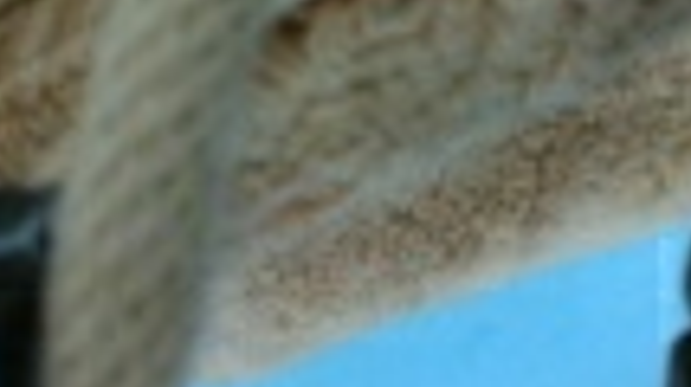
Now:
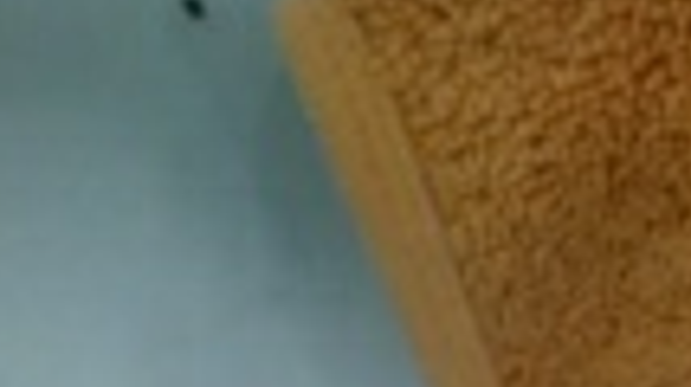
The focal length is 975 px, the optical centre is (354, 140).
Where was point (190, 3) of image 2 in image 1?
out of view
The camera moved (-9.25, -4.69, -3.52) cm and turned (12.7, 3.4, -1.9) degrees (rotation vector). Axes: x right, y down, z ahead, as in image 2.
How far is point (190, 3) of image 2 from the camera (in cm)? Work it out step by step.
Same point in image 1: out of view, so can't triangulate
Depth ≈ 12.2 cm
